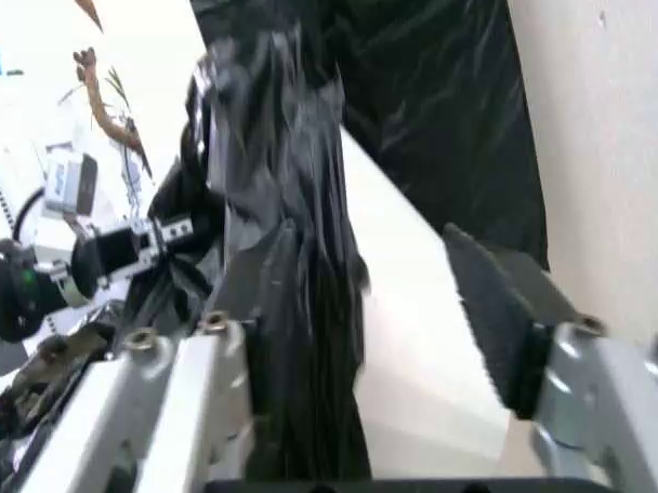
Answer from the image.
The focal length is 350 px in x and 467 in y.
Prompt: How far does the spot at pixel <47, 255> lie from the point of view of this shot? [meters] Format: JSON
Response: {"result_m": 0.291}

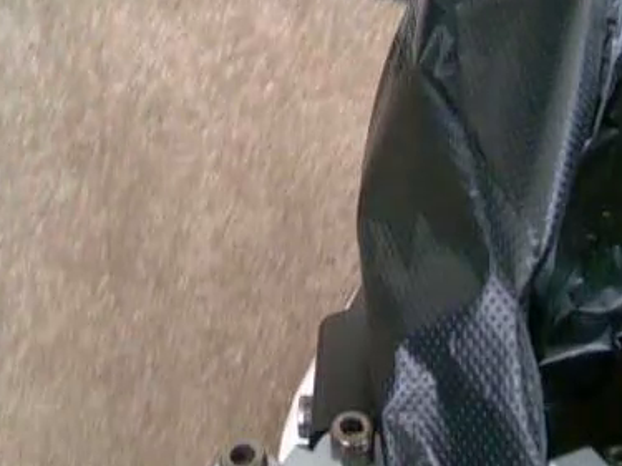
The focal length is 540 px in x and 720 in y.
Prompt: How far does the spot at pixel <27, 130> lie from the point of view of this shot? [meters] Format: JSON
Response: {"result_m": 0.333}

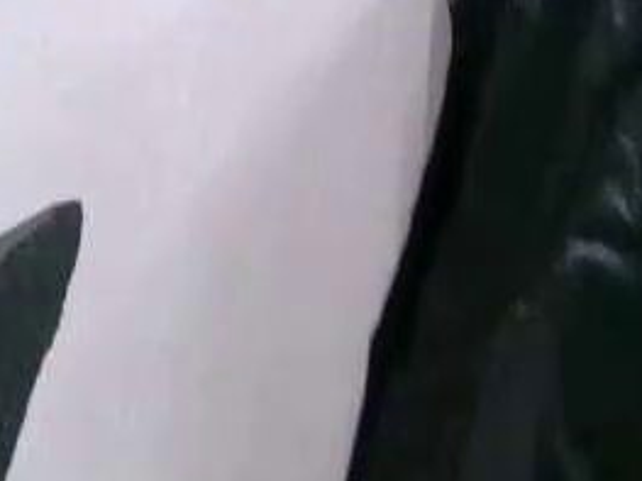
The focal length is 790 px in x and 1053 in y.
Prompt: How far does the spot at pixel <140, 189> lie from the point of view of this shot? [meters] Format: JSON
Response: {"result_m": 0.391}

